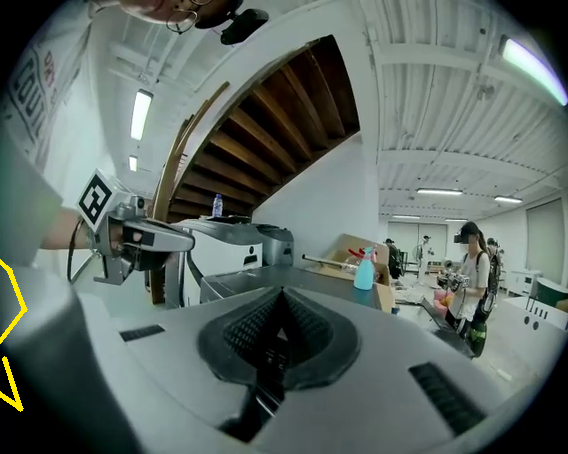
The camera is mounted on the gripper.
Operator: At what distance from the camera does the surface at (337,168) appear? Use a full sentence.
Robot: Looking through the camera, the surface at (337,168) is about 5.5ft away.
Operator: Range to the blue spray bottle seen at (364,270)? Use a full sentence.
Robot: The blue spray bottle seen at (364,270) has a depth from the camera of 1.7ft.
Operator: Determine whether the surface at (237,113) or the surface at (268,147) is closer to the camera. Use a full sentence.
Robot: Measured from the camera, the closer of the surface at (237,113) and the surface at (268,147) is the surface at (237,113).
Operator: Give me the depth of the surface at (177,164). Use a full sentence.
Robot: The z-distance from the camera to the surface at (177,164) is 4.3ft.
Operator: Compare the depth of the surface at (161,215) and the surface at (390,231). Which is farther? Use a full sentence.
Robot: Ranking the surface at (161,215) and the surface at (390,231) by depth, the farther comes out as the surface at (390,231).
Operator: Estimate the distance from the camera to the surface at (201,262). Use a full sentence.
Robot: The surface at (201,262) sits 2.2ft from the camera.
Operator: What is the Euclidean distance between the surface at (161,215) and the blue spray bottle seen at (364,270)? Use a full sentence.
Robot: Between the surface at (161,215) and the blue spray bottle seen at (364,270), the distance is 6.3ft.
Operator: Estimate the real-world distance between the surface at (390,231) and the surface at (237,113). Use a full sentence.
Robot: A straight line from the surface at (390,231) to the surface at (237,113) would be 22.6ft long.
